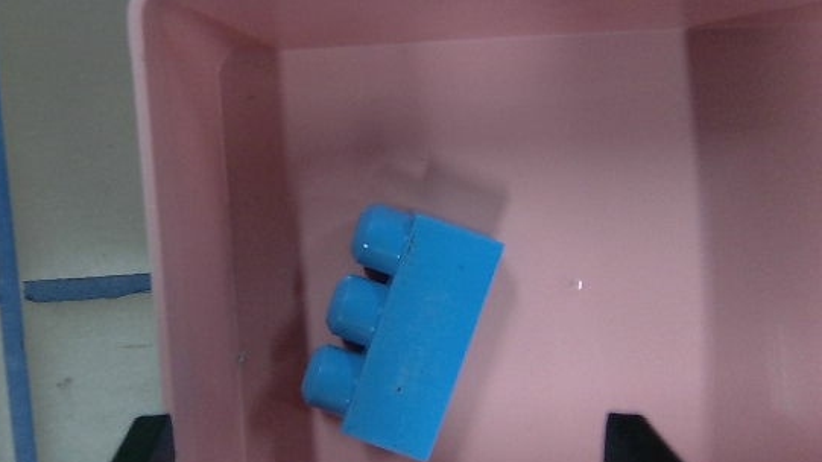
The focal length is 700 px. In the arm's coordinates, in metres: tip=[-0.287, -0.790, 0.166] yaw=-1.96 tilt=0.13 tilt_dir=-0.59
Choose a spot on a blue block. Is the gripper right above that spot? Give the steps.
Blue block: at (407, 324)
Where the gripper would land: (365, 317)
Gap right in the picture ≈ 0.017 m
Gap up in the picture ≈ -0.003 m
Picture right, in the arm's axes = (cos(yaw), sin(yaw)) = (cos(-1.96), sin(-1.96)) = (-0.379, -0.925)
Picture up, in the arm's axes = (-sin(yaw), cos(yaw)) = (0.925, -0.379)
Move = gap right · picture right + gap up · picture up = 0.017 · (-0.379, -0.925) + (-0.003) · (0.925, -0.379) = (-0.009, -0.015) m
Target = tip + move = (-0.287, -0.790) + (-0.009, -0.015) = (-0.296, -0.805) m
Distance to move = √((-0.009)² + (-0.015)²) = 0.017 m
Lined up (within 0.02 m)? 0.017 < 0.02, so yes
